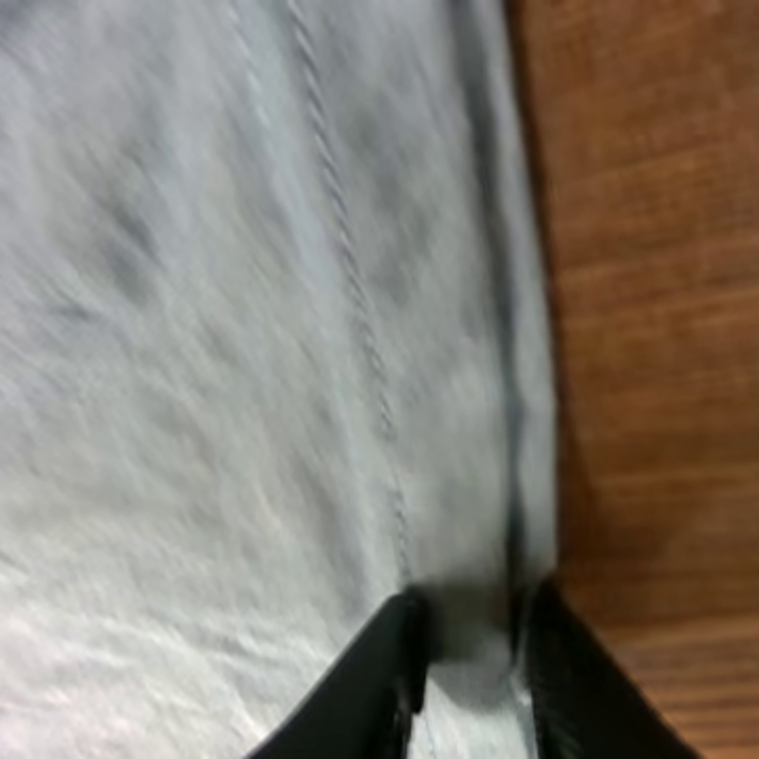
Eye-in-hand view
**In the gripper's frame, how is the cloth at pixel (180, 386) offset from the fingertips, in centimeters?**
4 cm left / 3 cm up / 1 cm forward

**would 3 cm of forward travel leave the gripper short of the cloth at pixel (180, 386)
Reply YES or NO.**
NO

